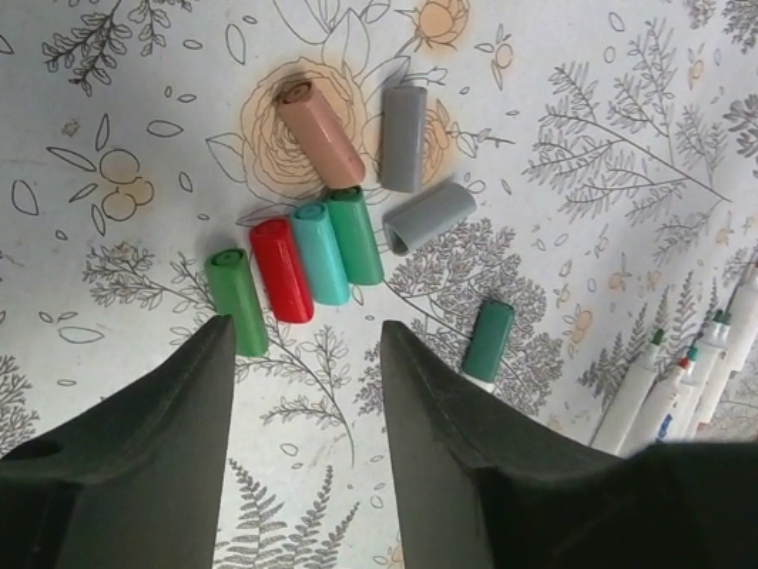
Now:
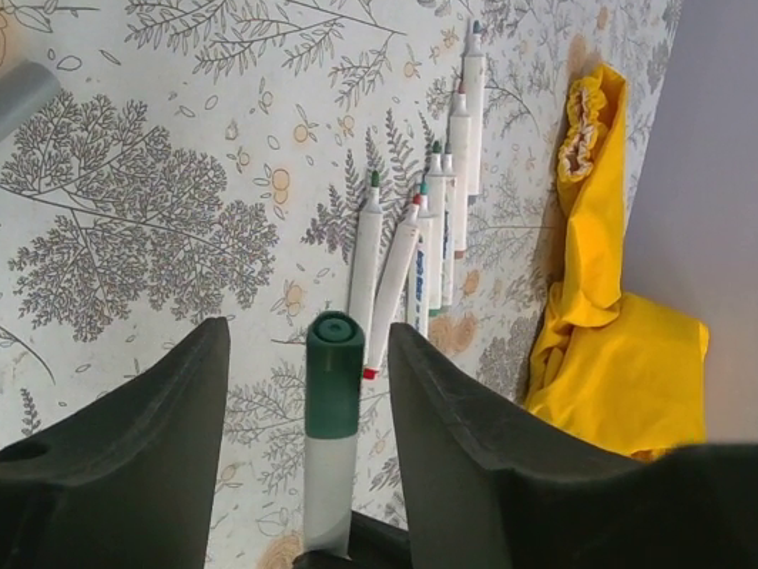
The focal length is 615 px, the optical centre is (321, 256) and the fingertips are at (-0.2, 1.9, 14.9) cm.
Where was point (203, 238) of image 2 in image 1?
[506, 362]
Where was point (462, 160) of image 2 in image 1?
[738, 334]
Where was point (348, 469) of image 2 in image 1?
out of view
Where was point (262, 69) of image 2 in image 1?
[610, 216]
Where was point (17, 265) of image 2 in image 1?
[370, 356]
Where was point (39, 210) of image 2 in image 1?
[404, 311]
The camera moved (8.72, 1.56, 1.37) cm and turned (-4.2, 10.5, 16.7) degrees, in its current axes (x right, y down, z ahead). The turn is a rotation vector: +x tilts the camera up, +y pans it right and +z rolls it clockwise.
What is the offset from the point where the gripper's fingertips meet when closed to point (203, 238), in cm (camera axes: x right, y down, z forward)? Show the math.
Match in image 1: (506, 362)
Lens distortion: small
With the camera's turn undone = (506, 362) rotated by (4.2, -10.5, -16.7) degrees = (404, 274)
Shift in x = 404 - 203 = 201 px
Pixels from centre = 404 - 321 = 83 px
Depth = (focal length · move right - pixels from centre · move ahead) / shift = (615 · 8.72 - 83 · 1.37) / 201 = (5362.8 - 113.71) / 201 = 5249.09 / 201 = 26.1 cm
Right of the camera = (x - centre x) · depth / focal length = (203 - 321) · 26.1 / 615 = -5.0 cm
Down from the camera = (y - centre y) · depth / focal length = (238 - 256) · 26.1 / 615 = -0.8 cm
Offset = (right, down, depth) - fingertips = (-5.0, -0.8, 26.1) - (-0.2, 1.9, 14.9) = (-4.8, -2.7, 11.2) cm
Would the fingertips close on that exact spot? no
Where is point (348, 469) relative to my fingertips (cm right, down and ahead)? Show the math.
Match in image 1: out of view, so can't triangulate
Estimated depth ≈ 15.1 cm
Right of the camera = (x - centre x) · depth / focal length = (348 - 321) · 15.1 / 615 = 0.7 cm
Down from the camera = (y - centre y) · depth / focal length = (469 - 256) · 15.1 / 615 = 5.2 cm
Offset = (right, down, depth) - fingertips = (0.7, 5.2, 15.1) - (-0.2, 1.9, 14.9) = (0.9, 3.3, 0.2) cm
Would the fingertips close on that exact spot? no
